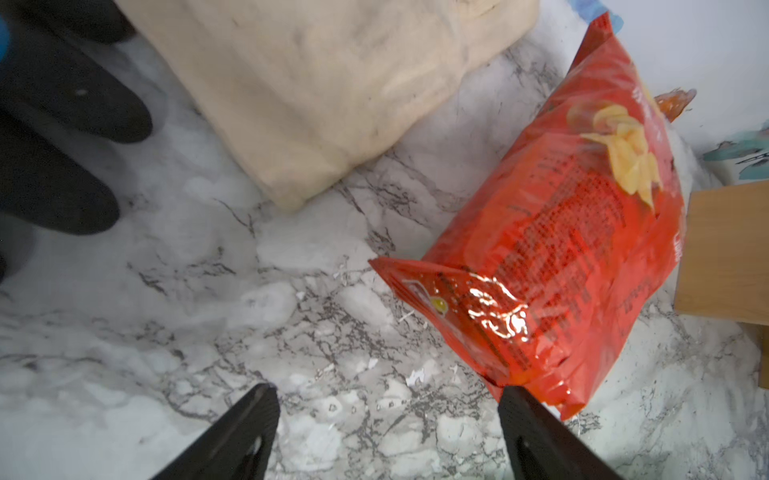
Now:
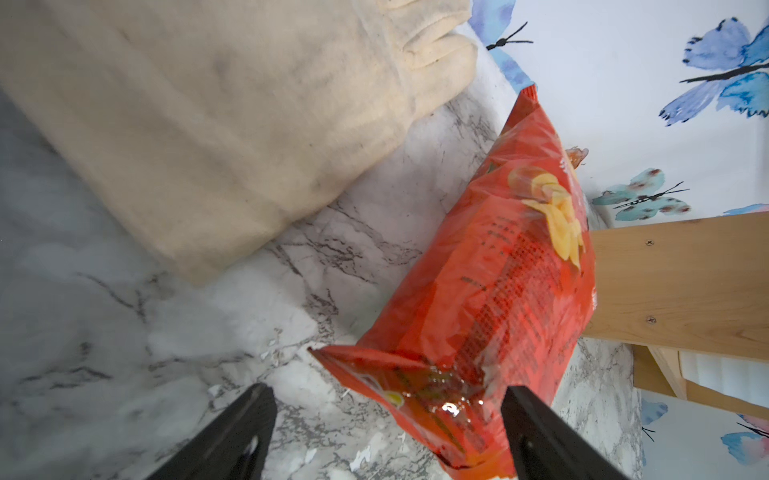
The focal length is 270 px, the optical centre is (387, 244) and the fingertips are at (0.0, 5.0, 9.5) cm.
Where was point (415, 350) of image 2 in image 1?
[458, 263]
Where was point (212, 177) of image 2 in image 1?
[294, 128]
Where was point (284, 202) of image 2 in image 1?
[348, 147]
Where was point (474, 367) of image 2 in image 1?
[516, 282]
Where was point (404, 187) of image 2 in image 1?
[458, 138]
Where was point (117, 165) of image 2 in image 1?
[234, 119]
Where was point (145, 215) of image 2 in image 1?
[252, 155]
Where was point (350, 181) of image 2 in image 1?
[404, 130]
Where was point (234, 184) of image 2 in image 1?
[310, 133]
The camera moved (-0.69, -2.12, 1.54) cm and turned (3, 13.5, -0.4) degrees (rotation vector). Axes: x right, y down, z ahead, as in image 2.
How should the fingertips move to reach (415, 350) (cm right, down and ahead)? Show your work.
In image 1: (458, 263)
Lens distortion: small
Corrected for the turn = (458, 263) rotated by (-3, -13.5, 0.4) degrees = (393, 277)
Shift in y = 277 − 350 = -73 px
Pixels from centre = 277 − 244 = 33 px
Depth = (focal length × move down − pixels from centre × move ahead) ÷ shift = (270 × (-2.12) − 33 × 1.54) ÷ (-73) = (-572.4 − 50.82) ÷ (-73) = -623.22 ÷ (-73) = 8.5 cm
Right of the camera ≈ 0.9 cm
Down from the camera ≈ 3.1 cm
Offset = (right, down, depth) − fingertips = (0.9, 3.1, 8.5) − (0.0, 5.0, 9.5) = (0.9, -1.9, -1.0) cm
If I closed now, would that point be between the fingertips? no
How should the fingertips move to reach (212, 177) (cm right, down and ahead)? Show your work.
In image 1: (294, 128)
Lens distortion: small, but non-square pixels can throw off triangulation
Estimated depth ≈ 9.4 cm
Right of the camera ≈ -6.2 cm
Down from the camera ≈ -2.2 cm
Offset = (right, down, depth) − fingertips = (-6.2, -2.2, 9.4) − (0.0, 5.0, 9.5) = (-6.2, -7.2, -0.1) cm
If I closed now, would that point be between the fingertips? no
